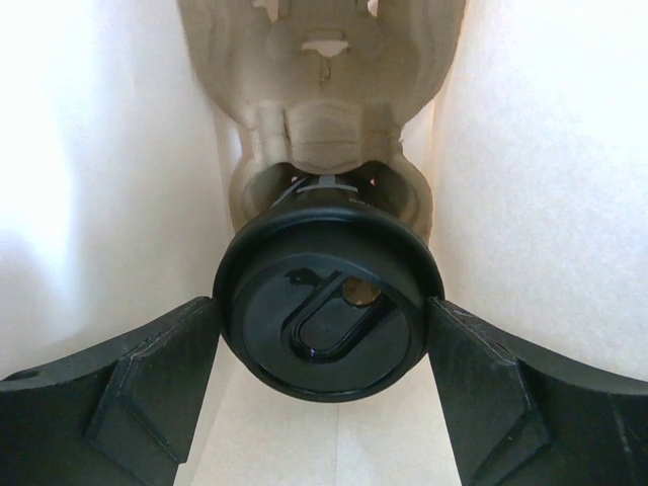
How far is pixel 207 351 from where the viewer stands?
0.139 m

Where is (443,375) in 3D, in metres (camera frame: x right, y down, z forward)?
(0.041, 0.045, 0.135)

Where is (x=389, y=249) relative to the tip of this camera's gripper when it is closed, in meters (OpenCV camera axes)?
(0.026, -0.016, -0.015)

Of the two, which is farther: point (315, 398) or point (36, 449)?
point (315, 398)

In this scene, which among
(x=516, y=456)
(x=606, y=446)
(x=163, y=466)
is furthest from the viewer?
(x=163, y=466)

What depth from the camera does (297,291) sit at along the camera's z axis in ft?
0.433

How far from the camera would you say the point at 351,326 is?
0.448 feet

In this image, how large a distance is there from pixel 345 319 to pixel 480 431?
52 millimetres

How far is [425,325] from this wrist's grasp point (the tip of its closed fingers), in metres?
0.042

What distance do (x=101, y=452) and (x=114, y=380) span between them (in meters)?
0.013

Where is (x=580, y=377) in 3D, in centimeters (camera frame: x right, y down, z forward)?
(4.9, 2.6, 7.5)

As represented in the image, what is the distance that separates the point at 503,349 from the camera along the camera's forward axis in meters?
0.095

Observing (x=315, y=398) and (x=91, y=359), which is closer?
(x=91, y=359)

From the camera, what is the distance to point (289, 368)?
14.4 cm

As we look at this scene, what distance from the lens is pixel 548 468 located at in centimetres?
7.3

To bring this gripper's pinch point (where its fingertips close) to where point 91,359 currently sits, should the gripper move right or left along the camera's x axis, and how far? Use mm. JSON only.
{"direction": "left", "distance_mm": 47}

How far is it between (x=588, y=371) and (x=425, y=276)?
0.063 meters

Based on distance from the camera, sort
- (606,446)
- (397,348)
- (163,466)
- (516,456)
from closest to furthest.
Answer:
(606,446) < (516,456) < (163,466) < (397,348)

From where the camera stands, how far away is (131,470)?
89 mm

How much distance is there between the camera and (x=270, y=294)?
0.435ft

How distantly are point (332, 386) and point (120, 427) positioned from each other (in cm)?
7.8

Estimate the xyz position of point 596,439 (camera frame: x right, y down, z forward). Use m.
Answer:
(0.042, 0.030, 0.060)

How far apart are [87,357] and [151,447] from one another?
3.0 centimetres

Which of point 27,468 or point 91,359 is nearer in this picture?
point 27,468

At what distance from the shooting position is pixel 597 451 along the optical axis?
6.0cm

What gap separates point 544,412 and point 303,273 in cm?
7.6
